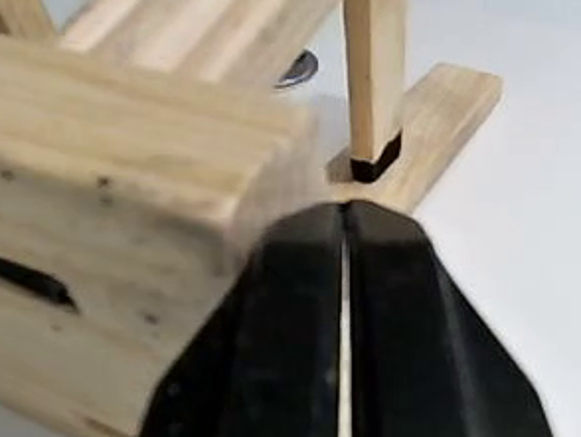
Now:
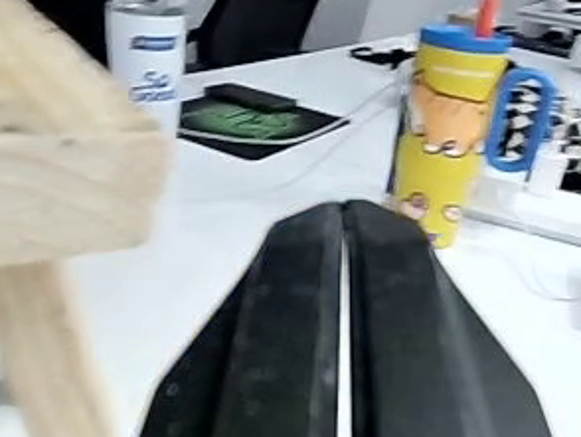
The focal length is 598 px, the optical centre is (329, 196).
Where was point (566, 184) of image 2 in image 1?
out of view
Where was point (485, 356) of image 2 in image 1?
on the gripper
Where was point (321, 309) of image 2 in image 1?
on the gripper
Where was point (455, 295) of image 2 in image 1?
on the gripper
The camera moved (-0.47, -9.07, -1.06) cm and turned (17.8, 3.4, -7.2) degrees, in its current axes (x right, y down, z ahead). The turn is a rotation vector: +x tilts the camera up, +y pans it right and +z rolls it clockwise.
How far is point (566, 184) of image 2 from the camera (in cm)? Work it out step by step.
Same point in image 1: out of view, so can't triangulate
Depth ~ 76.5 cm
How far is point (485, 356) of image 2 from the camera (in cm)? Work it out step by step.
Same point in image 1: it moves with the camera, so can't triangulate
Depth ~ 6.7 cm
